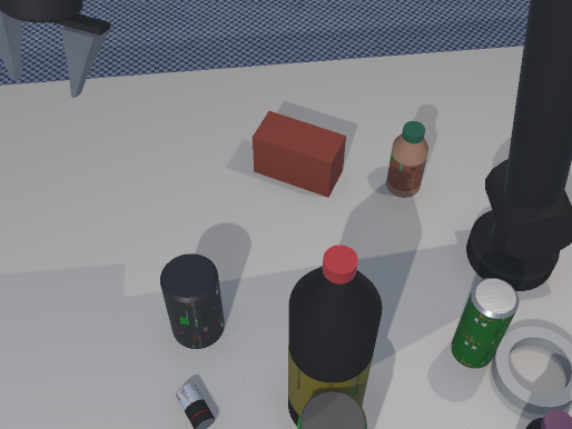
Which of the bottle at [407, 160] and the can at [193, 300] is at the greater distance from the camera?

The bottle.

Is the camera more than 20 in away from the battery at [195, 407]? Write 1 for yes and 0 for no.

1

i need the depth for point [520, 210]
Roughly is fine.

~34 in.

distance the bottle at [407, 160] and the battery at [195, 407]
Roughly is fine.

~17 in.

